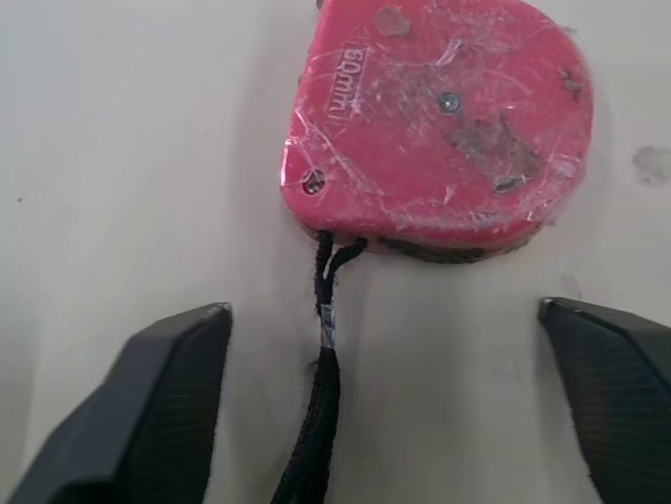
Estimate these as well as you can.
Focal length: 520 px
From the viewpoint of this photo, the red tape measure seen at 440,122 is 10.4 cm away.
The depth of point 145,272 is 11.0 cm.
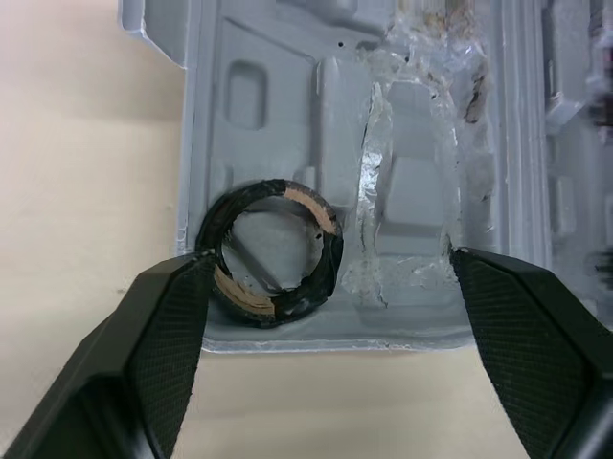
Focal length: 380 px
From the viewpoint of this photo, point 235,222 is 13.0 cm away.
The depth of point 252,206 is 13.1 cm.
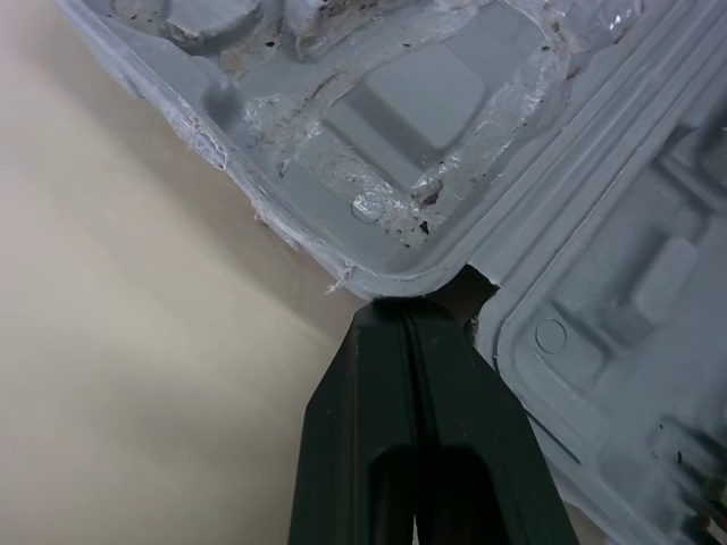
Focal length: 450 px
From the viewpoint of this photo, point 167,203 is 11.6 cm away.
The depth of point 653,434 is 10.6 cm.
